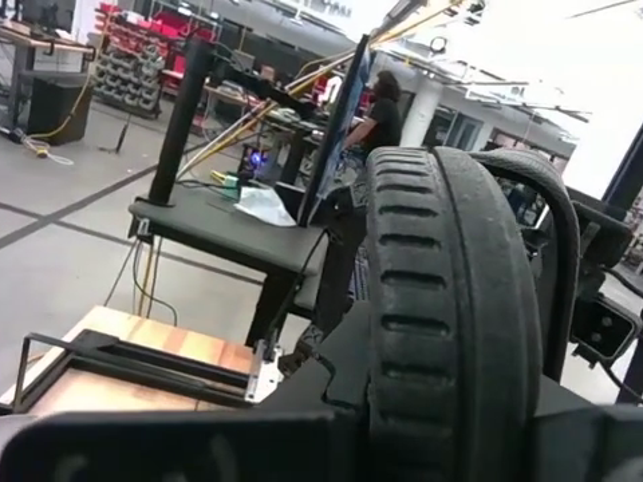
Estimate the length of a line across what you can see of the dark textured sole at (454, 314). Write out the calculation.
Real size ≈ 2.6 cm
Edges: (372, 316), (536, 313)
Size in the image = √((536 - 372)² + (316 - 313)²) = 164 px
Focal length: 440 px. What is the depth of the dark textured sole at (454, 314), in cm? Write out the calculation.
Distance from the camera = focal length · real size / size in the image = 440 · 2.6 / 164 = 7.0 cm
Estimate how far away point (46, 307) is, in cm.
209.8
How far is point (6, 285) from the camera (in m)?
2.123
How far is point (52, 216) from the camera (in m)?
2.894
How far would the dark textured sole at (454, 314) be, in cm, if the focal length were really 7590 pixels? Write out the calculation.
Distance from the camera = focal length · real size / size in the image = 7590 · 2.6 / 164 = 120.3 cm
